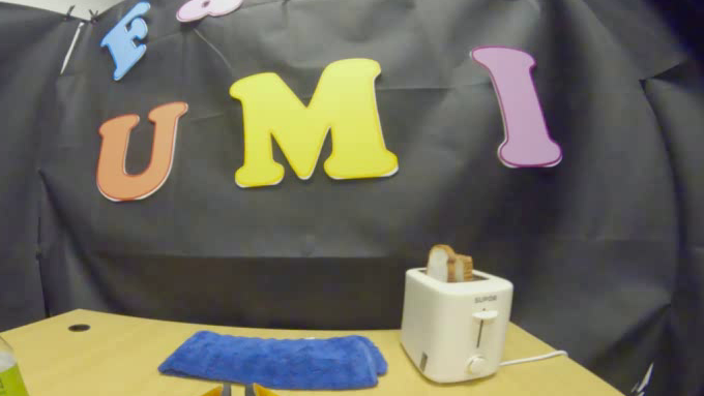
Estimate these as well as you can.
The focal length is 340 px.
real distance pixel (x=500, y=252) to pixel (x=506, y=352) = 216 millimetres.
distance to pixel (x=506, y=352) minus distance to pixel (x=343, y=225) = -171 millimetres.
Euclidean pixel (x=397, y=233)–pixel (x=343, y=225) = 108 millimetres.
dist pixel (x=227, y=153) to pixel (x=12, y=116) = 783 millimetres.
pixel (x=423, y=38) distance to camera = 692 millimetres.
